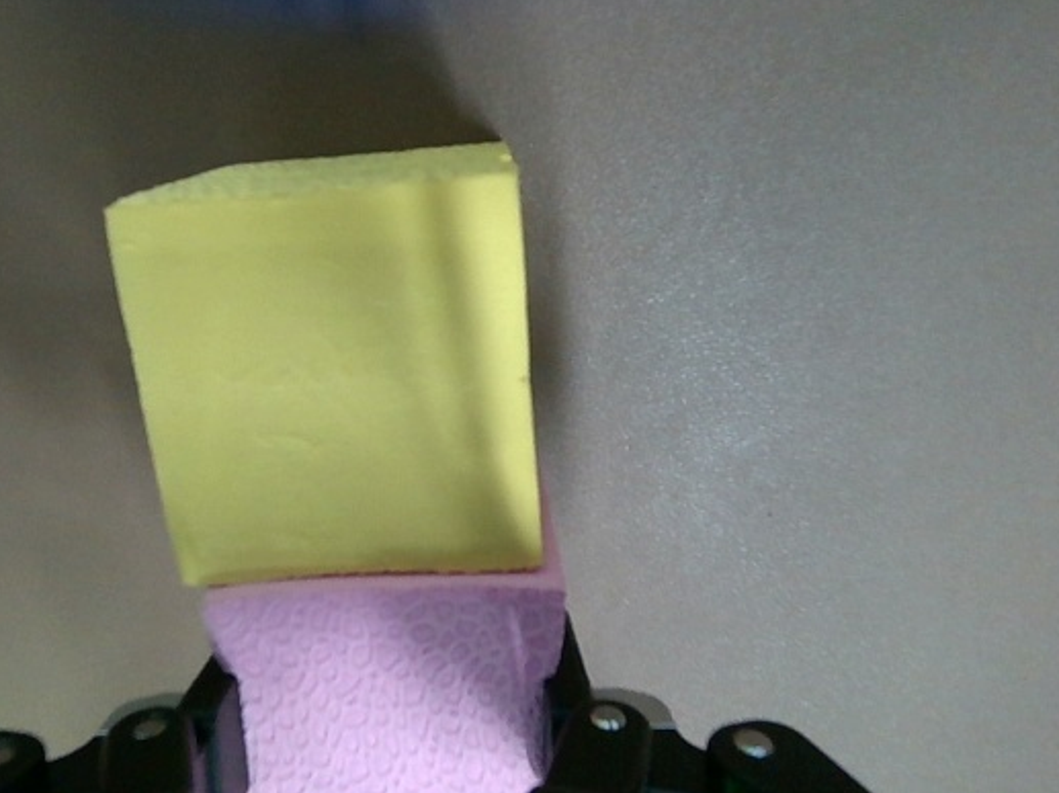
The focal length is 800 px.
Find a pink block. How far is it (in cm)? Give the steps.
Position in the image: (390, 701)
Endpoints: (244, 723), (546, 701)
Size in the image = √((546 - 244)² + (723 - 701)²) = 303 px
Physical size ≈ 4.9 cm
Distance = focal length × physical size / size in the image = 800 × 4.9 / 303 = 12.9 cm
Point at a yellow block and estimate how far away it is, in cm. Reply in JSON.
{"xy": [332, 369], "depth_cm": 11.3}
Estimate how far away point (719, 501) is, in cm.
18.4
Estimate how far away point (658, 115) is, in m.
0.159
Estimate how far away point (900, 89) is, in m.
0.156
